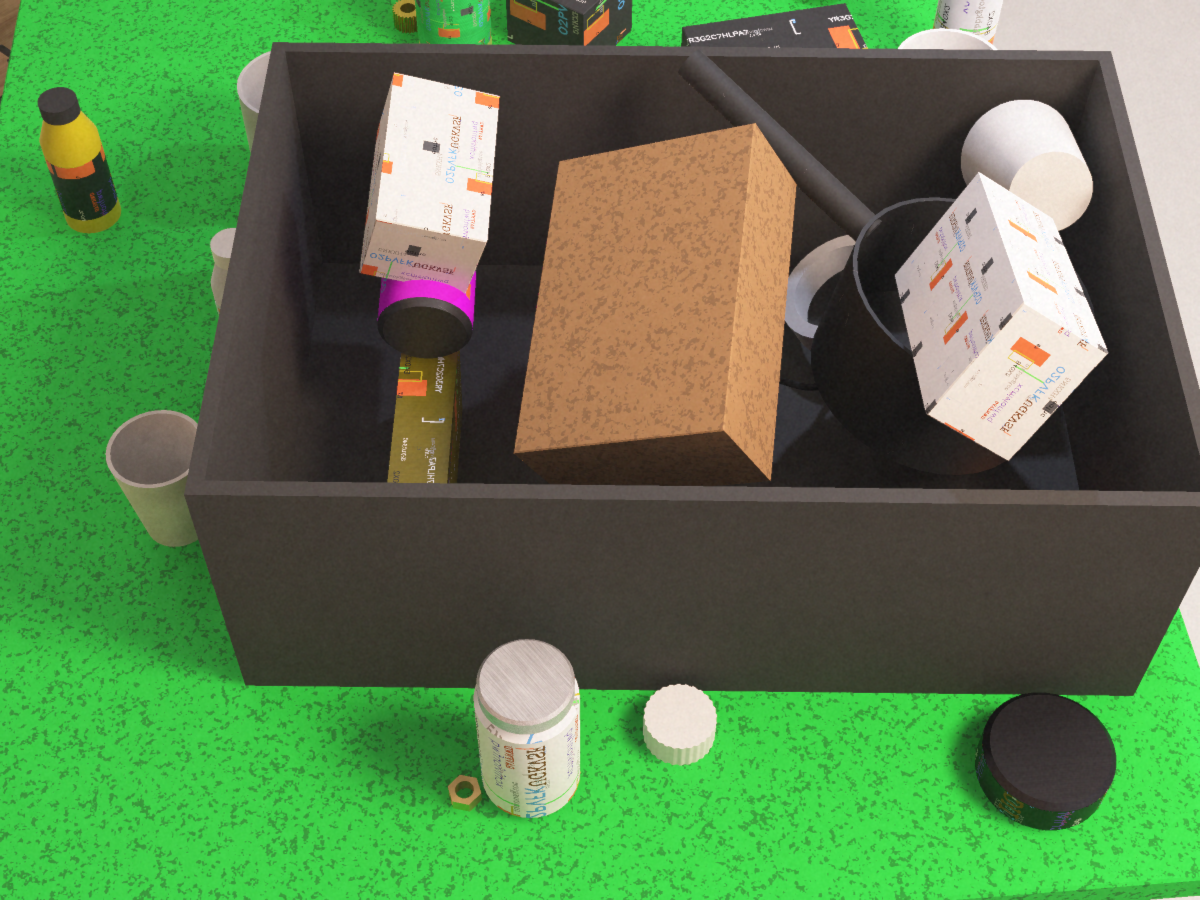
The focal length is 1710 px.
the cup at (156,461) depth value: 48.0 inches
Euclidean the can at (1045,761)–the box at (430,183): 21.5 inches
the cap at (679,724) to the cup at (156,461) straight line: 16.5 inches
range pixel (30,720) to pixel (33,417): 10.3 inches
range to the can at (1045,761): 42.7 inches
